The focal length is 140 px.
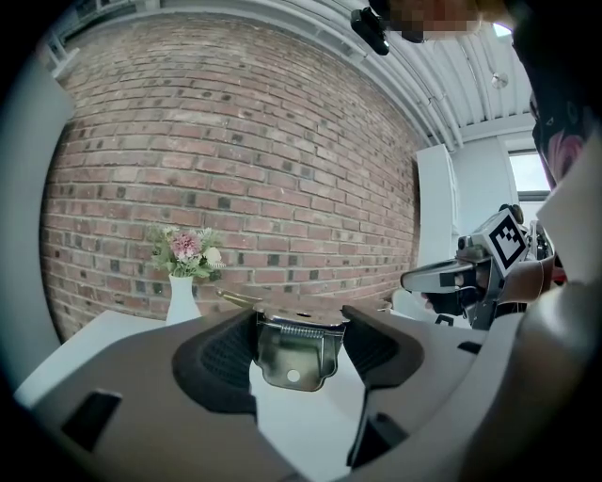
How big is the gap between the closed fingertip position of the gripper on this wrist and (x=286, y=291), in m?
0.465

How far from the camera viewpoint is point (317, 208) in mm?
590

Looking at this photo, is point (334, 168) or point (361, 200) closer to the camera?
point (334, 168)

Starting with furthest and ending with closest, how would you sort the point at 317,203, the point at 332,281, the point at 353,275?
1. the point at 353,275
2. the point at 332,281
3. the point at 317,203

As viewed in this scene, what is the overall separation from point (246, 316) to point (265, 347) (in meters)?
0.025

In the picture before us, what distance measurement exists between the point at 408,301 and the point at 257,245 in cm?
104.3

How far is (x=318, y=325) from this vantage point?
0.071 metres

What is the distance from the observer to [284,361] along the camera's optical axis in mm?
72

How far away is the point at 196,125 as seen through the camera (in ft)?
1.161

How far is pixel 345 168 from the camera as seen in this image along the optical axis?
656 millimetres

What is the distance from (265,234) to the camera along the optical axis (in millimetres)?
498

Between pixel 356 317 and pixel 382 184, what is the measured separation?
0.977 metres

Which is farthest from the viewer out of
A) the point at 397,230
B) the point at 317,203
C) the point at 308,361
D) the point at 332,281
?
the point at 397,230

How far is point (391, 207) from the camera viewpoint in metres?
0.865

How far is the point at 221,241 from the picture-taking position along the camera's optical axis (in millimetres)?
431

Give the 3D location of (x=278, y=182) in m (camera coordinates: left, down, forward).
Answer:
(0.077, -0.216, 0.508)

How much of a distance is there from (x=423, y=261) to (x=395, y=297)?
46.3 centimetres

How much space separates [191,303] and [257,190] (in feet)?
1.318

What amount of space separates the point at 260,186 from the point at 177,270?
14.29 inches

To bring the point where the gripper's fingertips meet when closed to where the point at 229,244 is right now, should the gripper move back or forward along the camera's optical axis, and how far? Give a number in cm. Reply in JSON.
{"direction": "forward", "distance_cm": 33.4}

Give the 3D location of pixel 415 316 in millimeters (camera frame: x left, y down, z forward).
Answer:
(-786, 524, 744)

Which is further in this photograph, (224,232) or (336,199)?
(336,199)

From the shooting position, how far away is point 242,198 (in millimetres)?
453

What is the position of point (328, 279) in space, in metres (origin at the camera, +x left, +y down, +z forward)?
(-0.134, 0.182, 0.638)

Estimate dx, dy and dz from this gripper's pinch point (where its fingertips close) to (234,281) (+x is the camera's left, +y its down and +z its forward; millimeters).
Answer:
(230, 91, 344)

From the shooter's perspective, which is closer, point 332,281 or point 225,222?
point 225,222

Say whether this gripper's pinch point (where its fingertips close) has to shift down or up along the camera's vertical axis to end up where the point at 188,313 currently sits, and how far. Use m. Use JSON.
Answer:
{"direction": "down", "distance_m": 0.135}
